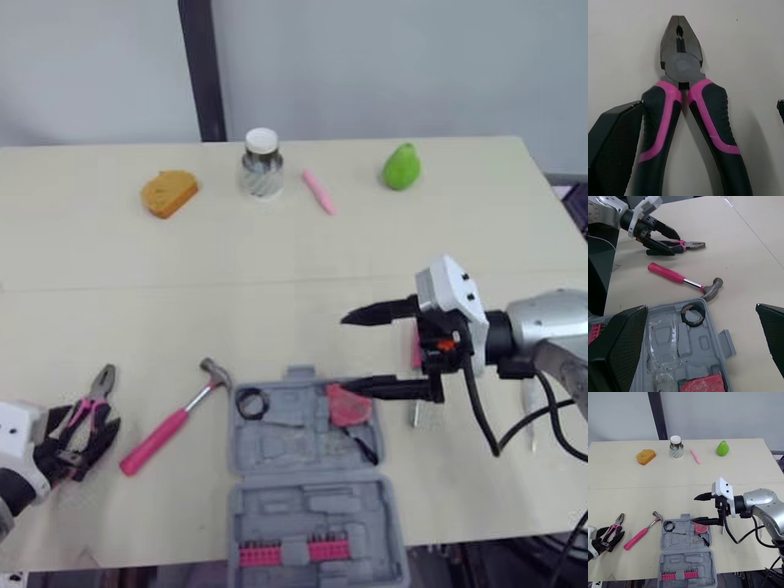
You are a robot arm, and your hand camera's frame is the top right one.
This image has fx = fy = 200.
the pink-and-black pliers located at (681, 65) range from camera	11.6 centimeters.
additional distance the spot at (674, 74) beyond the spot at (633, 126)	2.4 centimeters.
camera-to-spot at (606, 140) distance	6.4 centimeters.
